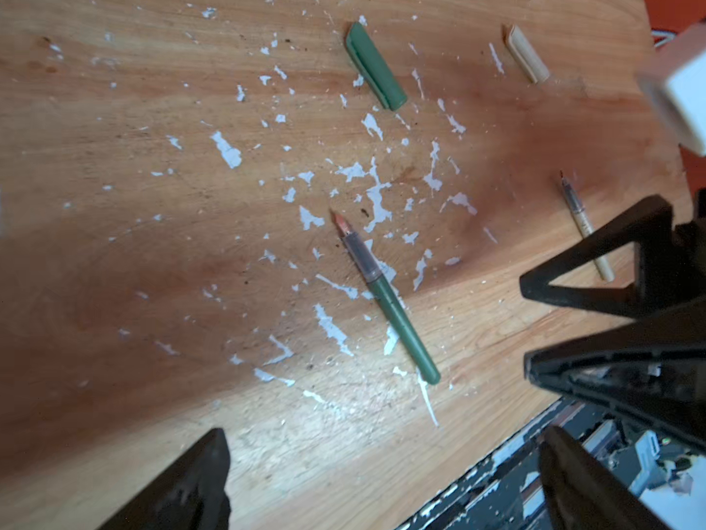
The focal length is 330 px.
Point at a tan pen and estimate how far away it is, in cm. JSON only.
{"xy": [577, 210], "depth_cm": 33.4}
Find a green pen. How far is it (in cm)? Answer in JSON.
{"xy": [364, 259], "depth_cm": 21.2}
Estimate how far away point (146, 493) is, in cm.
7.0
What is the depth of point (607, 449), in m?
0.322
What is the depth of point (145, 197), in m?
0.162
